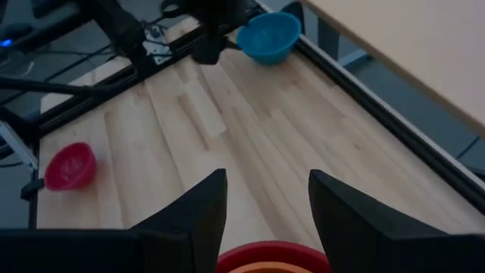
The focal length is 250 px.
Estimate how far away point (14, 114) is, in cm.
64.1
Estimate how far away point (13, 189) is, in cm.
61.7
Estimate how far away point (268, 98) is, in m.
0.566
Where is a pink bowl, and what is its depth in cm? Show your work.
Position in the image: (70, 167)
Endpoints: (47, 166), (96, 166)
Span in the image = 96 - 47 = 49 px
Physical span ≈ 11.0 cm
Distance = focal length × physical span / span in the image = 250 × 11.0 / 49 = 56.1 cm
